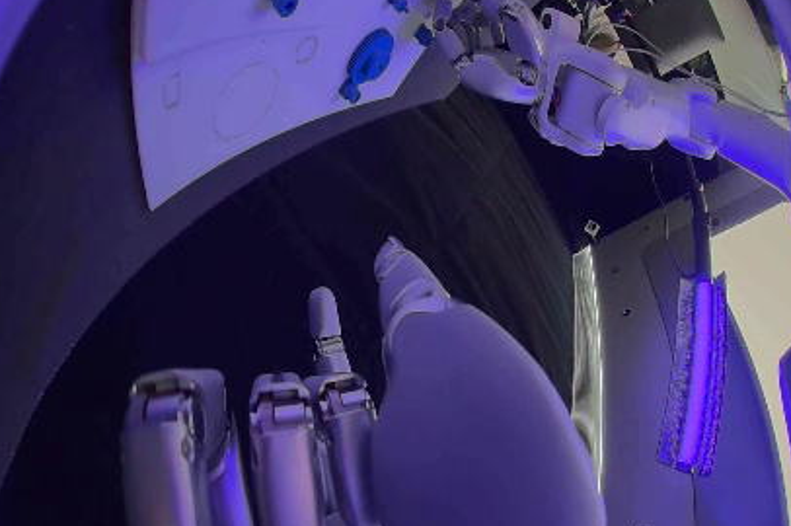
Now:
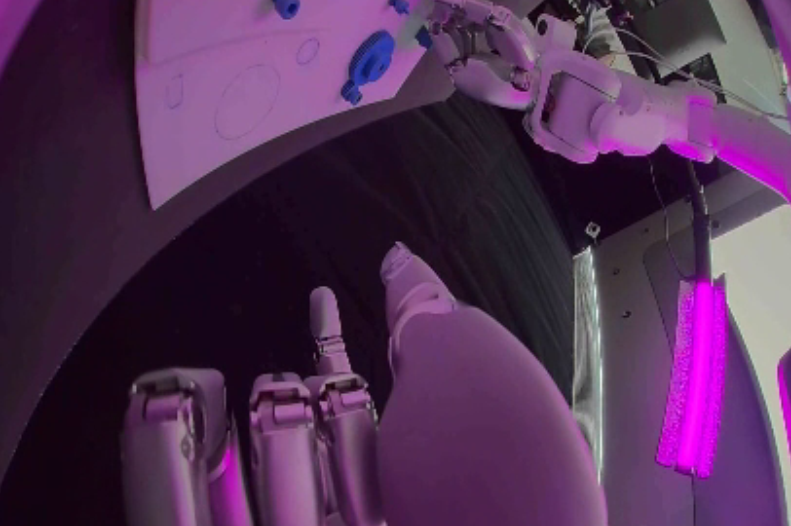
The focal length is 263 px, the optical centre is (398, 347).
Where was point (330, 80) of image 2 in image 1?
[328, 79]
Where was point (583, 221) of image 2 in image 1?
[582, 219]
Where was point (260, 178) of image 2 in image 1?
[258, 177]
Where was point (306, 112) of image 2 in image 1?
[305, 110]
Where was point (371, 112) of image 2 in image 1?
[370, 110]
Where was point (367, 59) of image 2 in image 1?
[366, 57]
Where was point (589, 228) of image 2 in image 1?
[588, 227]
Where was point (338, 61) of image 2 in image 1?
[336, 59]
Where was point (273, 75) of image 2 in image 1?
[272, 73]
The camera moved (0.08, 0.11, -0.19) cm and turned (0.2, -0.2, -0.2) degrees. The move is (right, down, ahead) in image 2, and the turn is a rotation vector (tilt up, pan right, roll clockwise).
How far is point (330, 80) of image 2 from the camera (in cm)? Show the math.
In image 1: (328, 79)
Lens distortion: too large to triangulate
Depth by eye ≈ 21.7 cm
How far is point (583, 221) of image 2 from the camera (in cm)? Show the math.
In image 1: (582, 219)
Lens distortion: too large to triangulate
Depth by eye ≈ 227.3 cm
